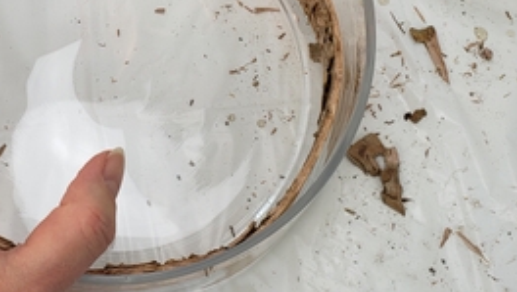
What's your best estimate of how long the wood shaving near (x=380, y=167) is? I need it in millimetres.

approx. 31 mm

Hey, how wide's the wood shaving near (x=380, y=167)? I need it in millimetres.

approx. 13 mm

